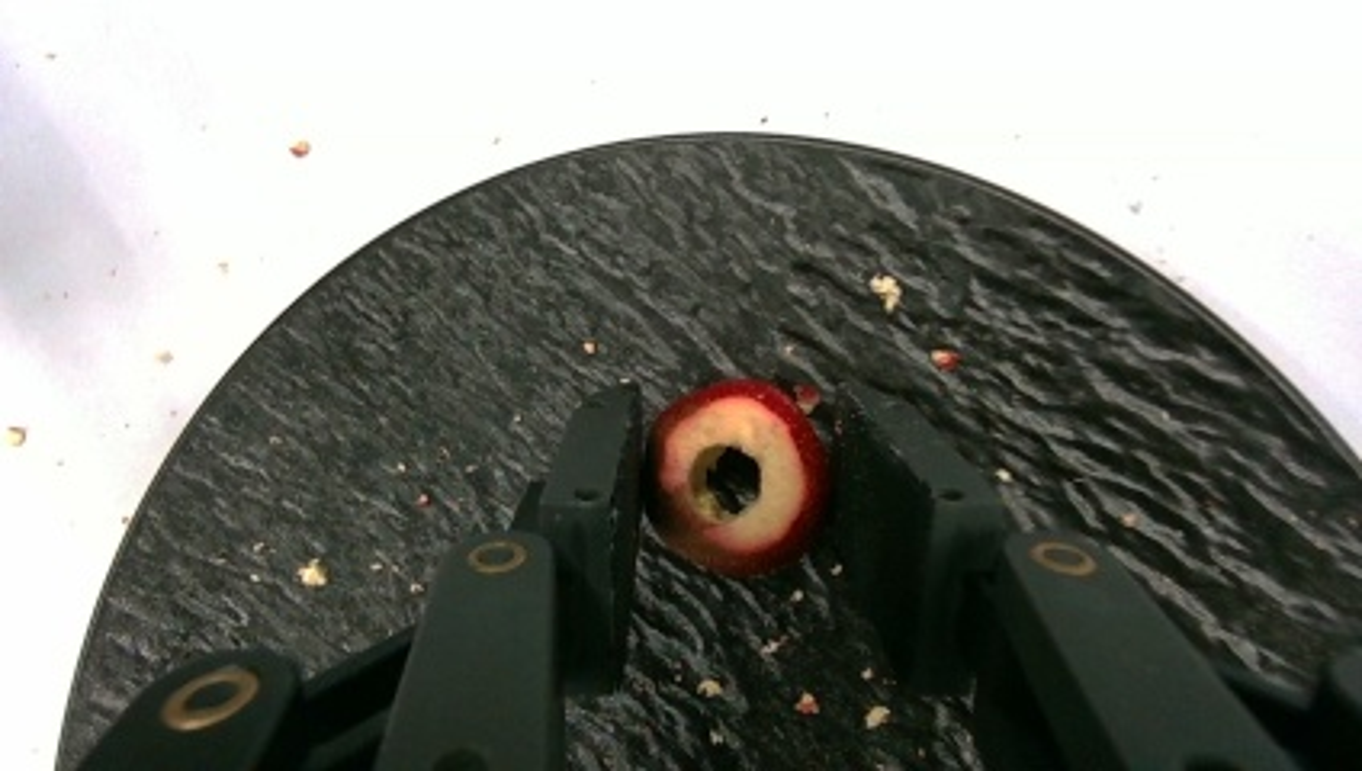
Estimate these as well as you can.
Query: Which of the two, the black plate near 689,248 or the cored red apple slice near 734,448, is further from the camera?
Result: I'd go with the black plate.
